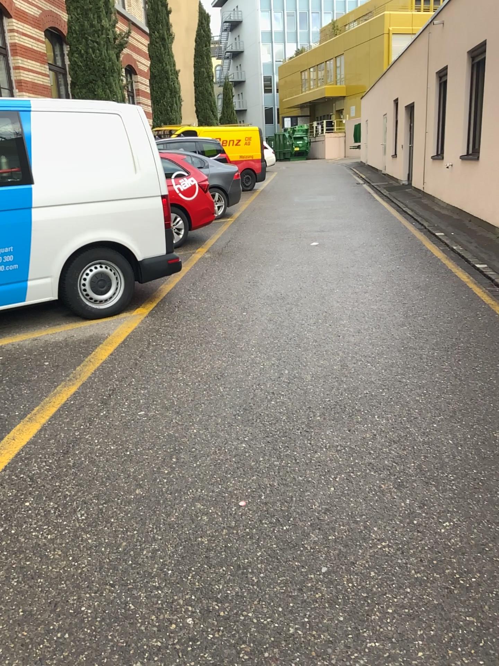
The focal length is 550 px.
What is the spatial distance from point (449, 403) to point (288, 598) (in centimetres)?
181

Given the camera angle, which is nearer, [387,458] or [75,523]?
[75,523]

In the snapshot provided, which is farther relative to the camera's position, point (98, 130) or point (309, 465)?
point (98, 130)

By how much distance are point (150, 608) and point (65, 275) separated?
340 cm

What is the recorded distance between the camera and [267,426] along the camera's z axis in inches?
121

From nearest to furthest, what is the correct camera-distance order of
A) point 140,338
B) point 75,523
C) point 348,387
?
point 75,523 < point 348,387 < point 140,338

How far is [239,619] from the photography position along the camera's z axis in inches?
73.0

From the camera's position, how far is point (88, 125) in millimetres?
4770

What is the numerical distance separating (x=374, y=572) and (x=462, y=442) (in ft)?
3.67

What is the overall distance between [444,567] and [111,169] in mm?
4177

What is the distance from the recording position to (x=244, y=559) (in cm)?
212

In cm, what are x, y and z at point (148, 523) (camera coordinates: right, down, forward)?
(-42, 83, 233)

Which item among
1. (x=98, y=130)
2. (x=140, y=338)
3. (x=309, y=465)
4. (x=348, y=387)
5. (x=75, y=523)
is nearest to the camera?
(x=75, y=523)

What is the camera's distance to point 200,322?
4.72 m

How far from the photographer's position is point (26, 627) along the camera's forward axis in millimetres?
1846

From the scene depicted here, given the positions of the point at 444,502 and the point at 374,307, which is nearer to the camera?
the point at 444,502

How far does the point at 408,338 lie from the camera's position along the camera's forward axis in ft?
14.2

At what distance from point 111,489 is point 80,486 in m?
0.15

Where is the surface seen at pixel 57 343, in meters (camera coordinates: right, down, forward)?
(-1.53, 0.14, 4.43)

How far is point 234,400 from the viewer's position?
3.38 metres

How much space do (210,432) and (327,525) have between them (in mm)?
954

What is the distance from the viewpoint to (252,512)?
7.82 feet

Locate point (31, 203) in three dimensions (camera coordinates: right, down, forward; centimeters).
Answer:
(-175, -99, 448)
